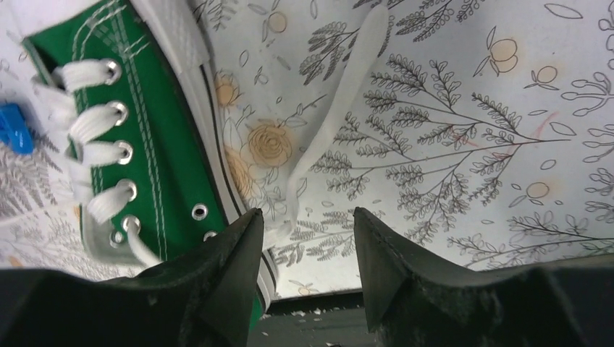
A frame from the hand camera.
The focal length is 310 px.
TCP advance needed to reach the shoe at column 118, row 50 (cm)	4.3
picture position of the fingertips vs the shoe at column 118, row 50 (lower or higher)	lower
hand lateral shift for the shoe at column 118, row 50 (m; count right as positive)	-0.080
